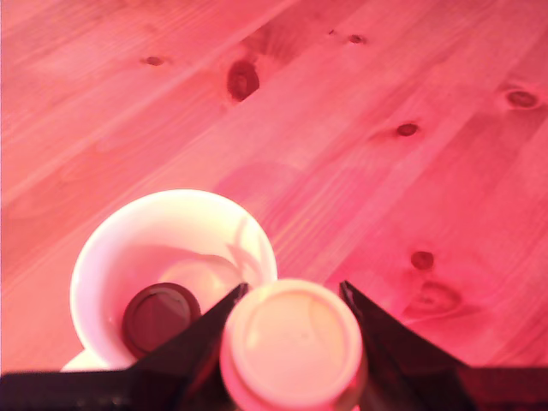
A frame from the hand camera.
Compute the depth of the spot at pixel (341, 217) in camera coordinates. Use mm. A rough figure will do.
260 millimetres from the camera.

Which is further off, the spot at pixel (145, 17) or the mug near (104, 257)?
The spot at pixel (145, 17) is farther.

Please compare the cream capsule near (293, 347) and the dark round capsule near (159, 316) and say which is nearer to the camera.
the cream capsule

